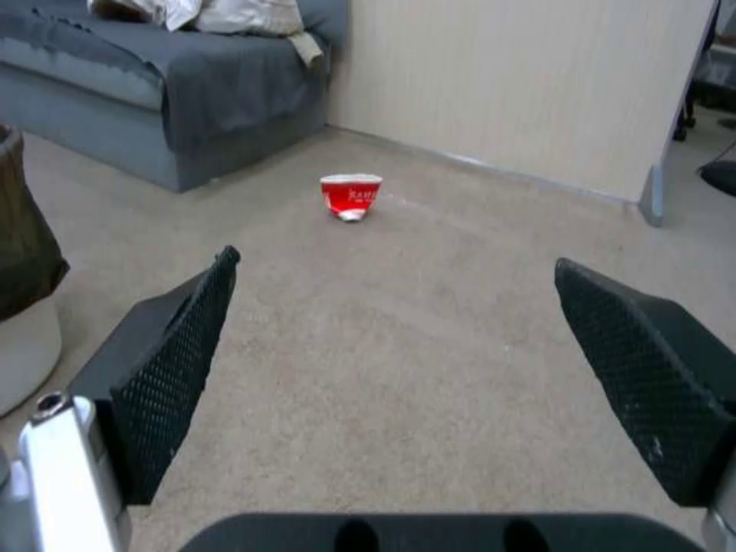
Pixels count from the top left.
| the crushed red-and-white cup camera distance | 96.6 cm |
| the crushed red-and-white cup span | 13.4 cm |
| the trash can at (34,267) distance from the crushed red-and-white cup at (349,194) | 63.3 cm |
